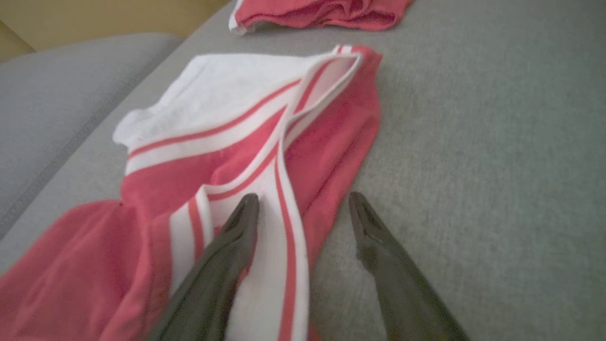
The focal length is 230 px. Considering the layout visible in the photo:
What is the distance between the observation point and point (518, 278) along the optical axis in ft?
0.282

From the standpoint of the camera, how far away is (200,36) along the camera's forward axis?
0.260 metres

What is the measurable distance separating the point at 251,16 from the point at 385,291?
247mm

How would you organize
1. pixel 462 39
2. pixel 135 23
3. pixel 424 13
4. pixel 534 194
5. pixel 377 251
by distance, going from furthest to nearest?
pixel 135 23 > pixel 424 13 > pixel 462 39 > pixel 534 194 > pixel 377 251

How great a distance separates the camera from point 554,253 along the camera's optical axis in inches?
3.47

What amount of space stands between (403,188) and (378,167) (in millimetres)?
16

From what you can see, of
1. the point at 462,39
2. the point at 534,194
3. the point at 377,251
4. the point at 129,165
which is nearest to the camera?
the point at 377,251

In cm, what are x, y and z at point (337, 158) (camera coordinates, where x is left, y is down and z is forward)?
(-1.7, -1.1, 11.4)

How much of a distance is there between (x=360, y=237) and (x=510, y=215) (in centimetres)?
6.9

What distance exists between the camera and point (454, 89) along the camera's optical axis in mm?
135

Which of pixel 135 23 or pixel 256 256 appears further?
pixel 135 23

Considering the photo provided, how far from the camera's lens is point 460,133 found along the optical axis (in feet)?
0.393

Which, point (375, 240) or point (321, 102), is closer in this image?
point (375, 240)

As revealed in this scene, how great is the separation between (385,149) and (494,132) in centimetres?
5.7

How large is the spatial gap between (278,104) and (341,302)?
105 mm

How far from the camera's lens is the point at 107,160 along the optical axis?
181 millimetres

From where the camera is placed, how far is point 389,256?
0.074 meters

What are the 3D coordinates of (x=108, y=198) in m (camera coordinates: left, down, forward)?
(0.134, 0.012, 0.155)

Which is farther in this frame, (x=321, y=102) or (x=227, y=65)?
(x=227, y=65)

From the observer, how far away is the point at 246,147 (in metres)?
0.128

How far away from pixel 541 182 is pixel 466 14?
0.145 meters

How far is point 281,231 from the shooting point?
0.312 feet

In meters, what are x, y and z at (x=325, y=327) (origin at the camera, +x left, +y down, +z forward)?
(-0.009, 0.056, 0.088)
